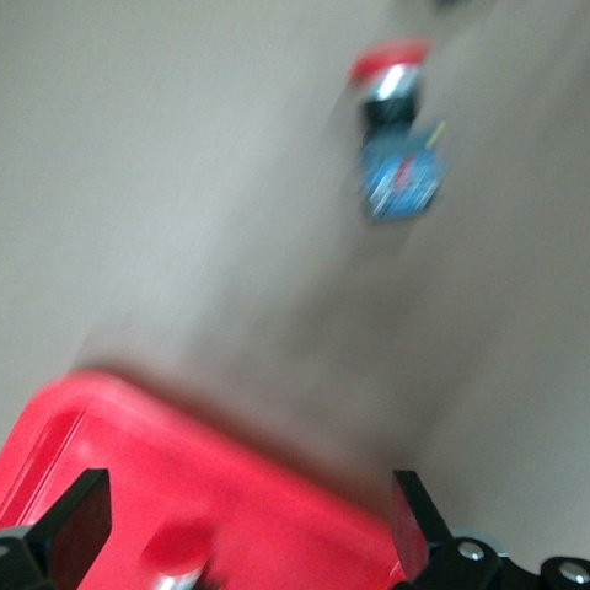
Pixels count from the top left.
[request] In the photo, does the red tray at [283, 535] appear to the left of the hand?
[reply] No
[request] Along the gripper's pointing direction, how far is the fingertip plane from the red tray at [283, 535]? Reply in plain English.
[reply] Only counting the approach direction, the red tray at [283, 535] is forward of the fingertip plane by 11.7 centimetres.
